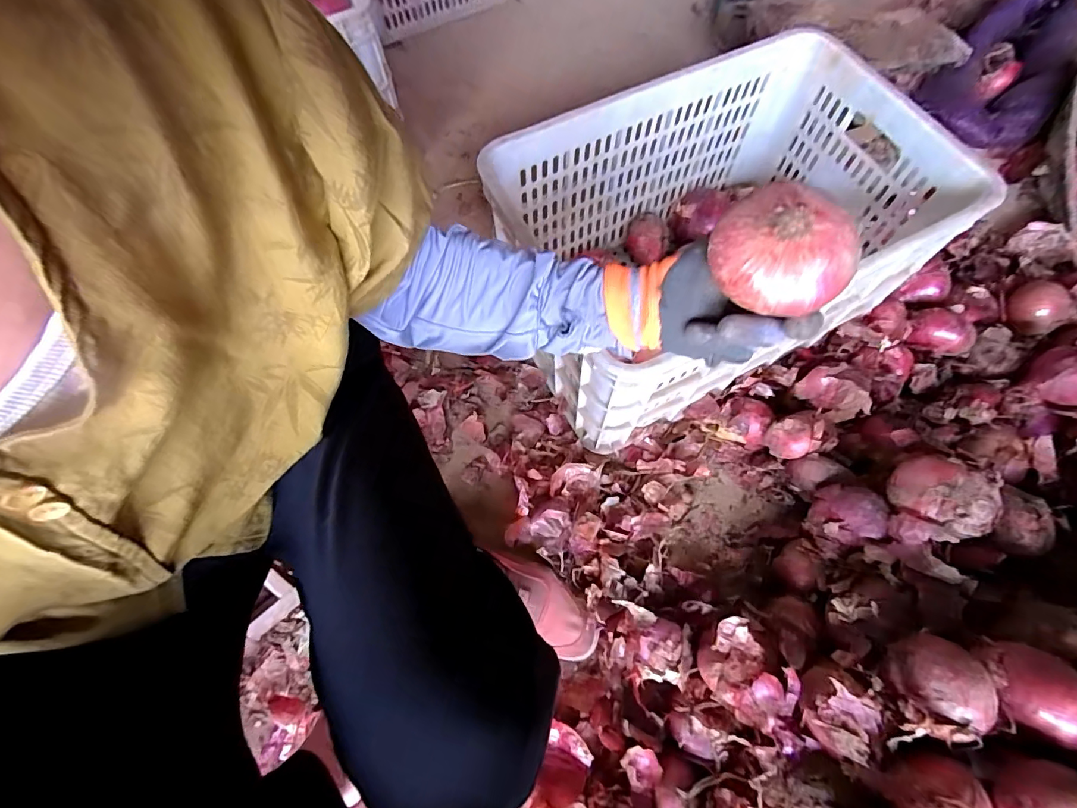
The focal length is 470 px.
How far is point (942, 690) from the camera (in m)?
0.40
